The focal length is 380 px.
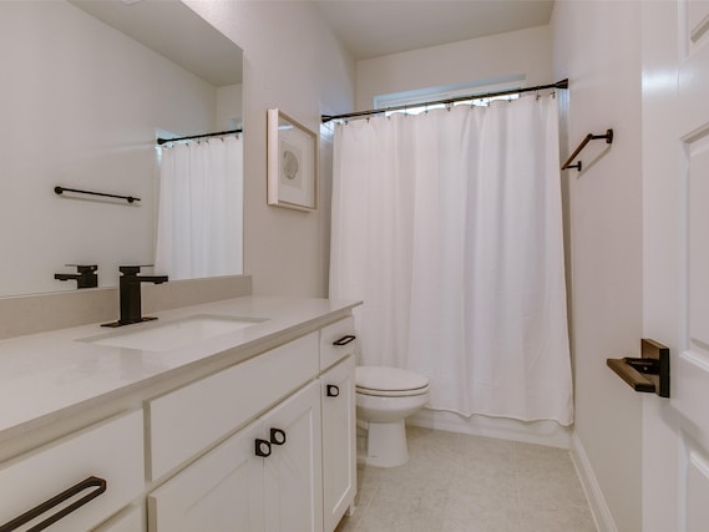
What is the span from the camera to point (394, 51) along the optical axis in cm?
280

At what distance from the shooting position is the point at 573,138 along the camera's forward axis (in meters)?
1.91

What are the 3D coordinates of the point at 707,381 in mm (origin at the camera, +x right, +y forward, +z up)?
(469, 519, -155)

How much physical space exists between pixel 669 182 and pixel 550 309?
1.61 metres

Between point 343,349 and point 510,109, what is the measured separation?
5.52 feet

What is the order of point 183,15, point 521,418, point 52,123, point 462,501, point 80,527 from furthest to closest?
point 521,418
point 462,501
point 183,15
point 52,123
point 80,527

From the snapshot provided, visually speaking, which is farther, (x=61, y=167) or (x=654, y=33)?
(x=61, y=167)

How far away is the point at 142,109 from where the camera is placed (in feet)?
3.83

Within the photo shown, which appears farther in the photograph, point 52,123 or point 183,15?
point 183,15

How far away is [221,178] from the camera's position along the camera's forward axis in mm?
1504

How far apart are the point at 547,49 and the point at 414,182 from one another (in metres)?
1.30

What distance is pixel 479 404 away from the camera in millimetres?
2205

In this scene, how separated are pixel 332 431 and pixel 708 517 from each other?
942mm

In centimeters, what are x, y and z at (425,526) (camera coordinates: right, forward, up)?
(28, 148, -102)

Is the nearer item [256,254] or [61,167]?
[61,167]

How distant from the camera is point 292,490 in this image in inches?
39.2

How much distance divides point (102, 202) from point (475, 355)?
1.96 meters

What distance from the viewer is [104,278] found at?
1.03 metres

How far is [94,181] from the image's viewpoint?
1.00 meters

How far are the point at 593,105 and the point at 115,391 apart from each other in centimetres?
182

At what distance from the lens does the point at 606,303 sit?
139 cm

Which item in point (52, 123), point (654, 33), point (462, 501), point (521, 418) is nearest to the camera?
point (654, 33)

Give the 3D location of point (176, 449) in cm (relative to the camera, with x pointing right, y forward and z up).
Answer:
(-31, 63, -31)
